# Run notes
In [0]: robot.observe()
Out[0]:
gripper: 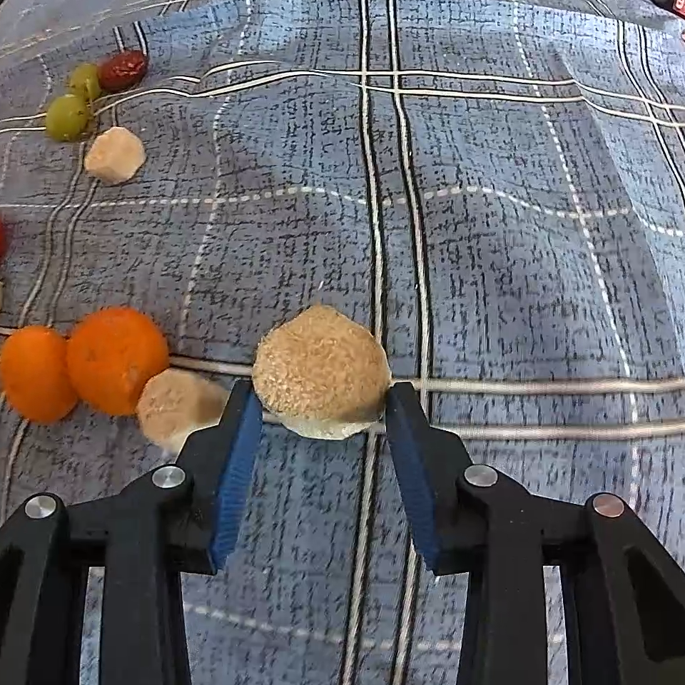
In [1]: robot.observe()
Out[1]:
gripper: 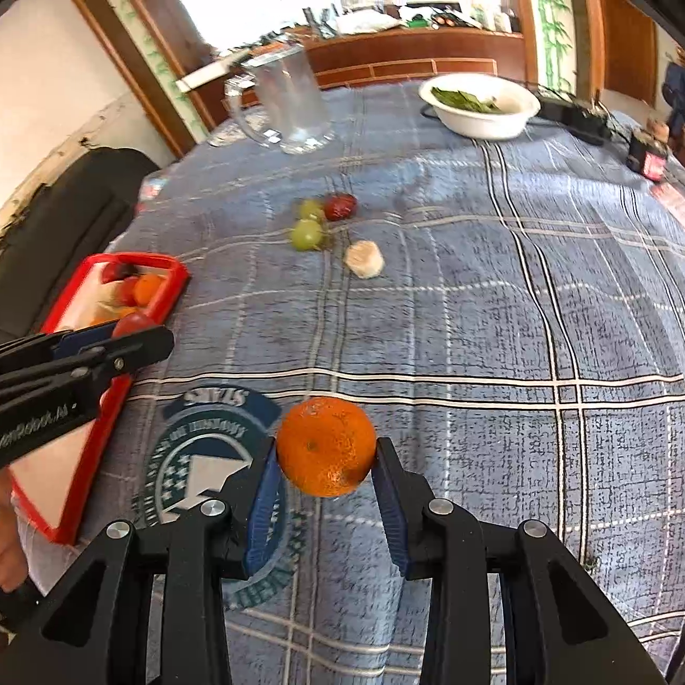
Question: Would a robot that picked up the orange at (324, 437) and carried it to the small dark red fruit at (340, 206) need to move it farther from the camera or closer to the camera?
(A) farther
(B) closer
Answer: A

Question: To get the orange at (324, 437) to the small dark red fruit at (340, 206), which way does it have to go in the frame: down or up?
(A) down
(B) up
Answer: B

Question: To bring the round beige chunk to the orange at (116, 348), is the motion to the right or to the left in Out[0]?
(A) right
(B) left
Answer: B

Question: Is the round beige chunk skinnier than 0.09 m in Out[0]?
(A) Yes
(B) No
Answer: A

